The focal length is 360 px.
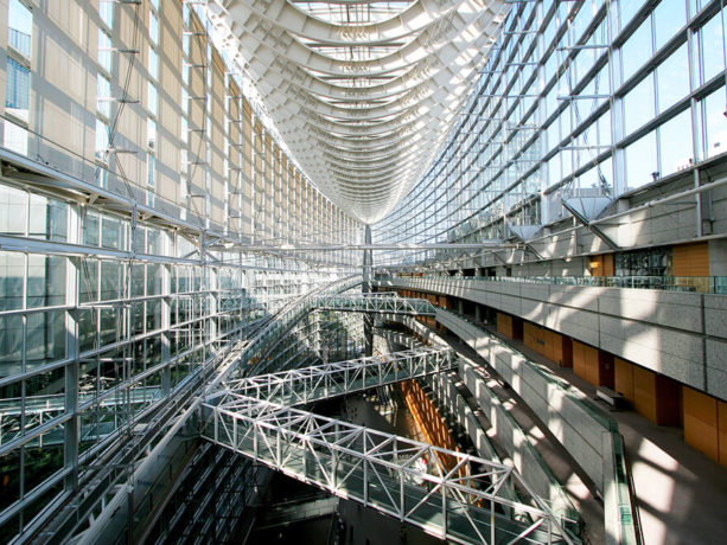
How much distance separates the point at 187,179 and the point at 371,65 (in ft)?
24.2

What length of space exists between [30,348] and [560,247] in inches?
588

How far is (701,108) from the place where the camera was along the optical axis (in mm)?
7461

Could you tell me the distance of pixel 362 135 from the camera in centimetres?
1799

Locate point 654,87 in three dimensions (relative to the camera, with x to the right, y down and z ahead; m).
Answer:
(7.24, -4.63, 9.09)

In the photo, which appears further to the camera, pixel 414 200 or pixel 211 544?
pixel 414 200

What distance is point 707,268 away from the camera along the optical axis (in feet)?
23.3

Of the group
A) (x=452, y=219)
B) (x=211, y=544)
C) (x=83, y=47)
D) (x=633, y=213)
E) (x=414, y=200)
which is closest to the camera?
(x=83, y=47)

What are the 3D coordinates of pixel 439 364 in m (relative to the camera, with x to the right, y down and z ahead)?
(3.82, 4.66, 18.33)

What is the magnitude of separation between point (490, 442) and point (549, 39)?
55.3 ft

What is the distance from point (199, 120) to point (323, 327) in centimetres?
2215

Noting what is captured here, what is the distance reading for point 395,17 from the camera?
32.8 ft

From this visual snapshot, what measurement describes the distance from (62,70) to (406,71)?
1041 centimetres

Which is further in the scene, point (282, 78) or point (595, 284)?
point (282, 78)

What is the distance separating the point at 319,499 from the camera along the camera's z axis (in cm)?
1522

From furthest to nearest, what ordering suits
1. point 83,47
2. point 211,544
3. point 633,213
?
point 211,544
point 633,213
point 83,47

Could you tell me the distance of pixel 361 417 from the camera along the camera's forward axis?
25.7 meters

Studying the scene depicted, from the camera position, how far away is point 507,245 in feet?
52.6

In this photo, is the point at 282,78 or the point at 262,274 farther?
the point at 262,274

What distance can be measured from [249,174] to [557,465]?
1771 cm

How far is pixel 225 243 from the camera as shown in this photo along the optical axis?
14.8m

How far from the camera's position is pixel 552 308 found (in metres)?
10.3

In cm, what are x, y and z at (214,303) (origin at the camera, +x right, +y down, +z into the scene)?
(-575, 121, 1381)
